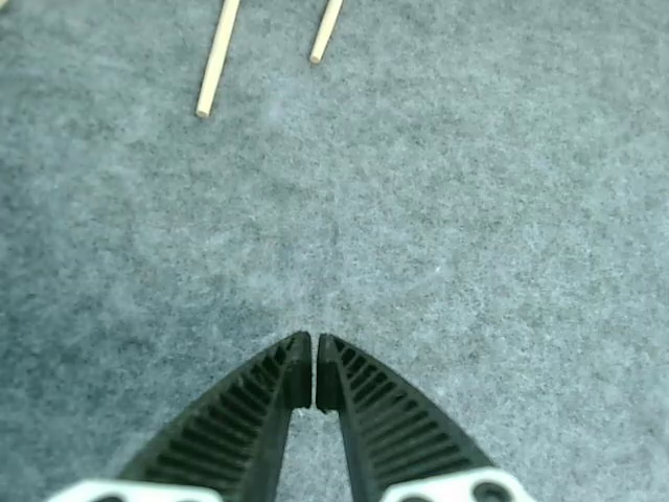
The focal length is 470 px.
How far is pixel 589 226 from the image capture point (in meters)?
0.22

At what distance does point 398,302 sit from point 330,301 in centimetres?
2.7

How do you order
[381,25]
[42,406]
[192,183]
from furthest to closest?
[381,25] → [192,183] → [42,406]

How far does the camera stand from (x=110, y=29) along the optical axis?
0.691 ft

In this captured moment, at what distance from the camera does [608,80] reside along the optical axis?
10.08 inches

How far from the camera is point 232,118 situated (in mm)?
203

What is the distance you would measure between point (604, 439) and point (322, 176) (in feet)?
0.50

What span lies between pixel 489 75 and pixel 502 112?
0.074 feet

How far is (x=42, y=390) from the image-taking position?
15.0cm

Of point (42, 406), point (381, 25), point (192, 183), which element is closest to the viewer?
point (42, 406)

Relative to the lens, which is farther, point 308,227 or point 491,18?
point 491,18

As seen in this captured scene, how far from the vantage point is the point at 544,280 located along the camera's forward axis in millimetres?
201

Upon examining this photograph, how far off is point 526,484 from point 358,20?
21.9 centimetres

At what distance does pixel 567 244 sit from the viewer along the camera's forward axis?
21.0 centimetres

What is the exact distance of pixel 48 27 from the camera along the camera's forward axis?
0.673 feet

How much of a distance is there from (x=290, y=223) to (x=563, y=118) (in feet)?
0.50

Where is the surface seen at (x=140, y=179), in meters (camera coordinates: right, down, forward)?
(-0.082, -0.028, 0.185)

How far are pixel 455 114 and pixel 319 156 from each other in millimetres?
72

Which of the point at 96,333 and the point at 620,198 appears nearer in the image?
the point at 96,333

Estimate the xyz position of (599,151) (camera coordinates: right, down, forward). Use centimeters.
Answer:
(12.3, -4.9, 23.5)

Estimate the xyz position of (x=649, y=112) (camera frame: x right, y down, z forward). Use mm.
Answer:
(160, -74, 252)

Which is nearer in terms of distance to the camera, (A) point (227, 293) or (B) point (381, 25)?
(A) point (227, 293)

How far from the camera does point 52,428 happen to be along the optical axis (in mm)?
147
